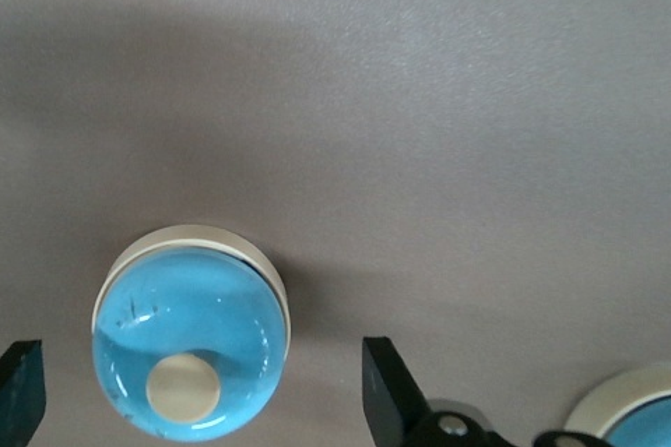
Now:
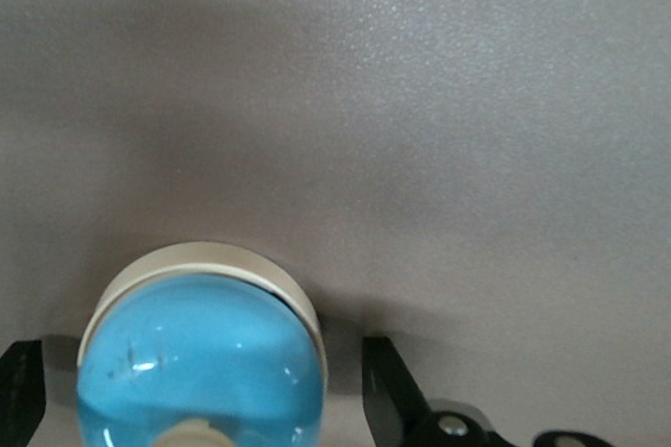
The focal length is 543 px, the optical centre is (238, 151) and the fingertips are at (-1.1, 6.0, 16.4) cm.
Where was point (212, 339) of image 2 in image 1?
[196, 295]
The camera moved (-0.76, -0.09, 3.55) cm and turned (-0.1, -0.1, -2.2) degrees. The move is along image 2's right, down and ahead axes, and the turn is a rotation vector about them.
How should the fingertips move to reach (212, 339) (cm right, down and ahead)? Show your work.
Same point in image 1: (196, 295)
Lens distortion: small
Corrected for the turn = (196, 295) rotated by (0.1, 0.1, 2.2) degrees = (191, 292)
Disparity in y = 292 - 339 = -47 px
Pixels from centre = 292 - 151 = 141 px
Depth = (focal length * move down - pixels from centre * move ahead) / disparity = (543 * (-0.09) - 141 * 3.55) / (-47) = (-48.87 - 500.55) / (-47) = -549.42 / (-47) = 11.7 cm
Right of the camera = (x - centre x) * depth / focal length = (212 - 238) * 11.7 / 543 = -0.6 cm
Down from the camera = (y - centre y) * depth / focal length = (339 - 151) * 11.7 / 543 = 4.1 cm
Offset = (right, down, depth) - fingertips = (-0.6, 4.1, 11.7) - (-1.1, 6.0, 16.4) = (0.5, -1.9, -4.7) cm
Between the fingers? no
